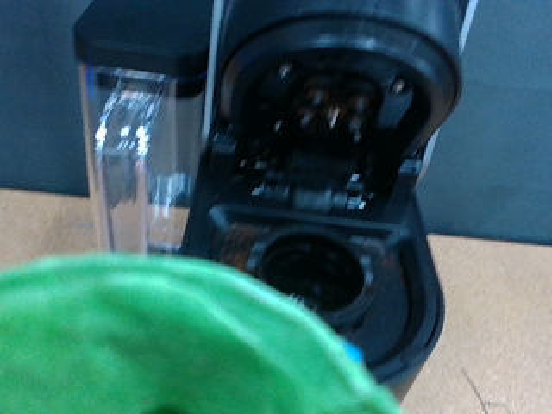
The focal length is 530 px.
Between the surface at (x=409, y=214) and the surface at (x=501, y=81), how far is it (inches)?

15.4

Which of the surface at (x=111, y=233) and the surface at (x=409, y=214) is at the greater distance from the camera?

surface at (x=111, y=233)

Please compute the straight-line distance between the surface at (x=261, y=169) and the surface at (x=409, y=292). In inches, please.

3.8

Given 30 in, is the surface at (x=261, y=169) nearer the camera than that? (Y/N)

Y.

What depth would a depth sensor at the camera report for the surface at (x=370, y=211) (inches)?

10.7

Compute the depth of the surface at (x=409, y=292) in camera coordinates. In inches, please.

9.6

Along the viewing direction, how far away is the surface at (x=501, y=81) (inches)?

23.3

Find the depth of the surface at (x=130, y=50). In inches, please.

11.5

